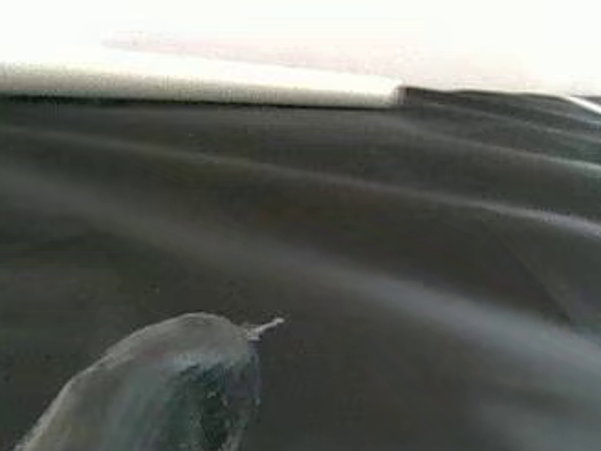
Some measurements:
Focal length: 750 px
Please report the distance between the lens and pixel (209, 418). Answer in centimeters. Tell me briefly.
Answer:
Pixel (209, 418) has a depth from the camera of 8.2 centimeters.
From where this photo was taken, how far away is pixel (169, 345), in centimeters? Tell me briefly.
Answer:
The camera is separated from pixel (169, 345) by 8.2 centimeters.
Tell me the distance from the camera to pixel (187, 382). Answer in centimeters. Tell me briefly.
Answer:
The scene depth at pixel (187, 382) is 7.7 centimeters.
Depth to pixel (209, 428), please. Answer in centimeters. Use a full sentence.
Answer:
The distance from the camera to pixel (209, 428) comes out to 8.2 centimeters.
